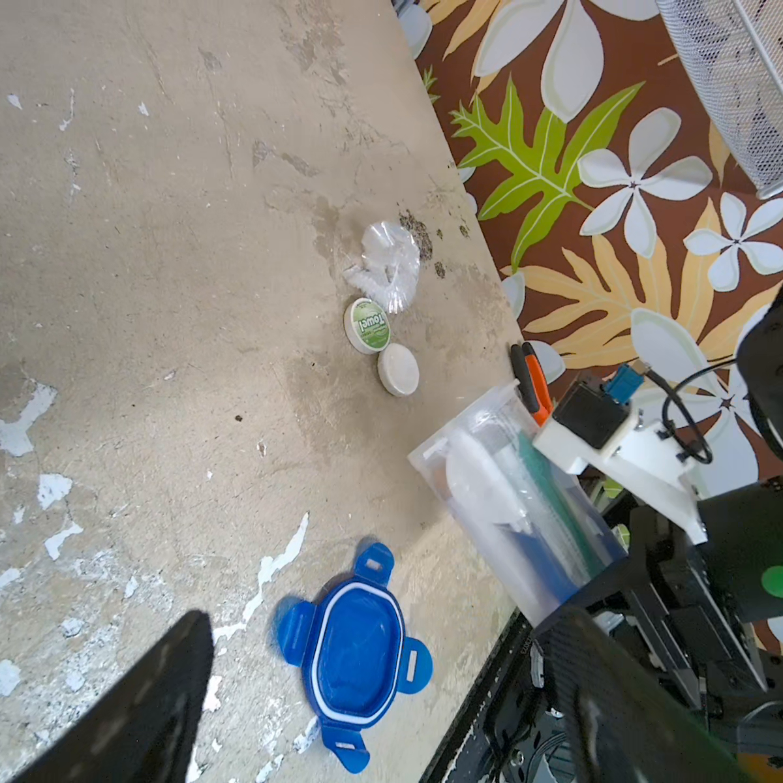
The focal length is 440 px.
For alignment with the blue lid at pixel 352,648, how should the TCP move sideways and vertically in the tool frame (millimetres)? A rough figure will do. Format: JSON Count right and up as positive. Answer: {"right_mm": -26, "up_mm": -195}
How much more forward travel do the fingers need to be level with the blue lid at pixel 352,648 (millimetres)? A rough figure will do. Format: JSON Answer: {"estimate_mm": 129}
